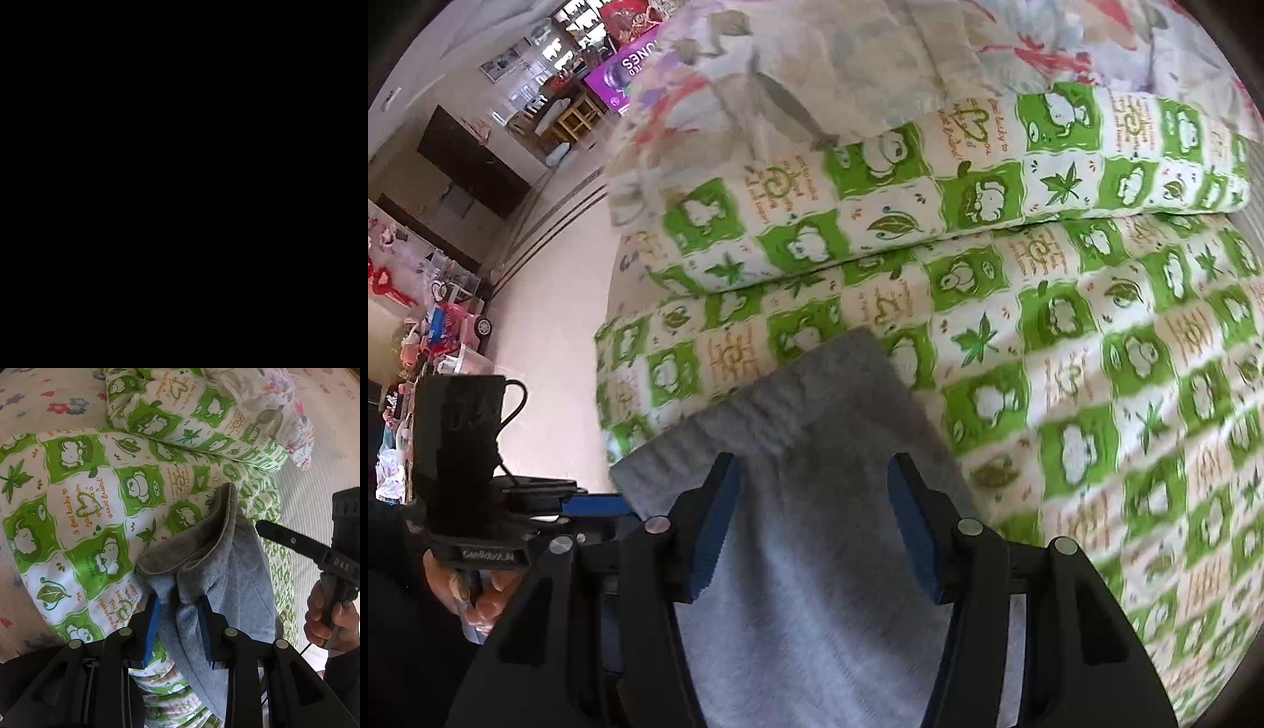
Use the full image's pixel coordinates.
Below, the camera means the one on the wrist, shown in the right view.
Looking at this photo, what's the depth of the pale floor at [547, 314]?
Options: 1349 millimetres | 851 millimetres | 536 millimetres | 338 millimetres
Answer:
1349 millimetres
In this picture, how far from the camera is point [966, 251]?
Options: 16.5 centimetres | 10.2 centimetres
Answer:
16.5 centimetres
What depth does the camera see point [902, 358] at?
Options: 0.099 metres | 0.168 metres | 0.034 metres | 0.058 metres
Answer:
0.168 metres
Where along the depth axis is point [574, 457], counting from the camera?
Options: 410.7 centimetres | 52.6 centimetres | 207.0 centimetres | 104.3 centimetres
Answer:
104.3 centimetres
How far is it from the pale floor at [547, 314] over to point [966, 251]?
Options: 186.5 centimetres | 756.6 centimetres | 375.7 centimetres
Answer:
186.5 centimetres
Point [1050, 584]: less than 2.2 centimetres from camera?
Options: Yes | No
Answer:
No
